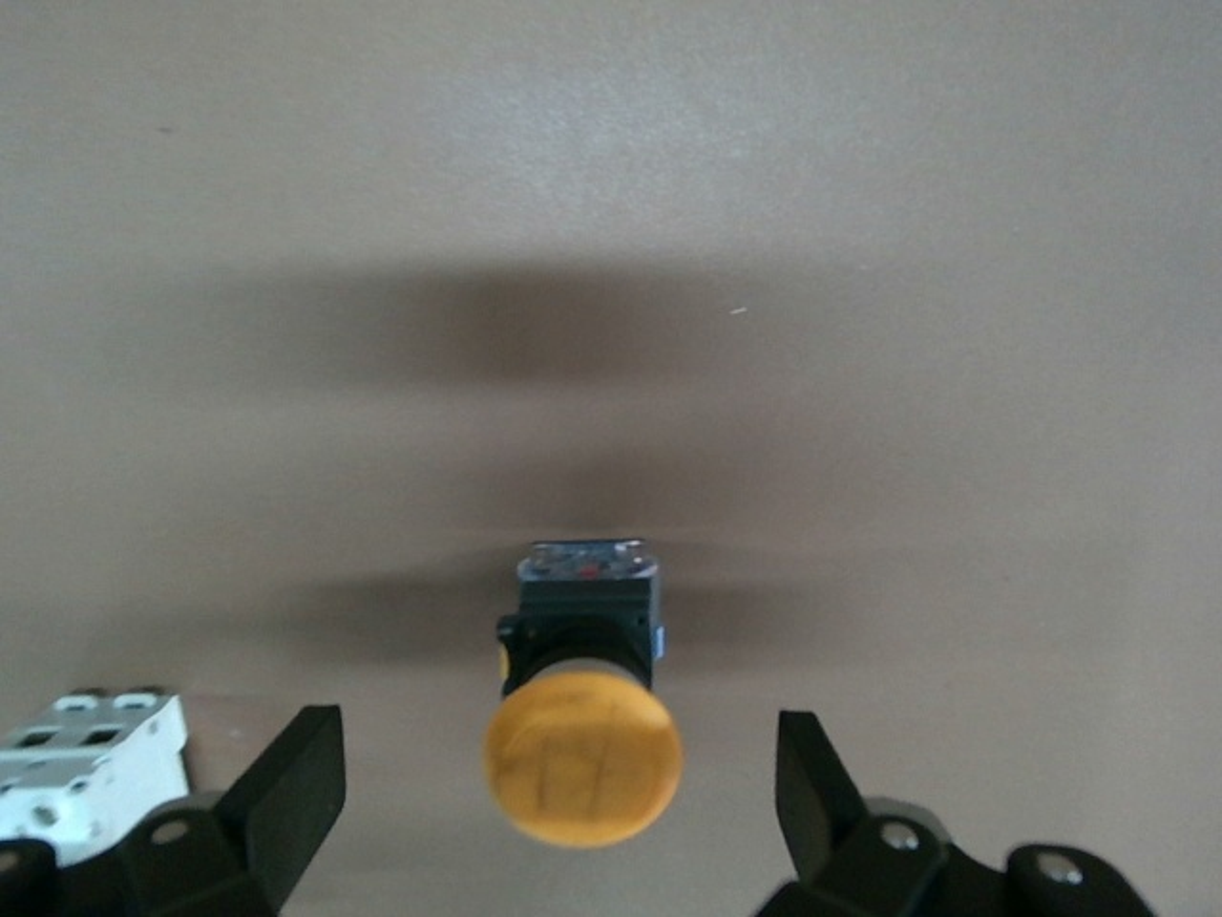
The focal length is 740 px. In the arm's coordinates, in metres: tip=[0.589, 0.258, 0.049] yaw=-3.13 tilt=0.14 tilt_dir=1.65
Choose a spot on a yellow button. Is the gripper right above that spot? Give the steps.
Yellow button: at (581, 761)
Going straight down, the gripper lands at: (567, 730)
Offset right in the image ≈ 0.004 m
Offset up in the image ≈ 0.009 m (measured parallel to the ground, though from here the point appears below the landing spot)
Image right, in the arm's axes = (cos(yaw), sin(yaw)) = (cos(-3.13), sin(-3.13)) = (-1.000, -0.012)
Image up, in the arm's axes = (-sin(yaw), cos(yaw)) = (0.012, -1.000)
Move = offset right * image right + offset up * image up = 0.004 * (-1.000, -0.012) + 0.009 * (0.012, -1.000) = (-0.004, -0.009) m
New position = tip + move = (0.589, 0.258) + (-0.004, -0.009) = (0.585, 0.249) m
Distance to move = sqrt((-0.004)^2 + (-0.009)^2) = 0.010 m
Lined up (within 0.02 m)? 0.010 < 0.02, so yes
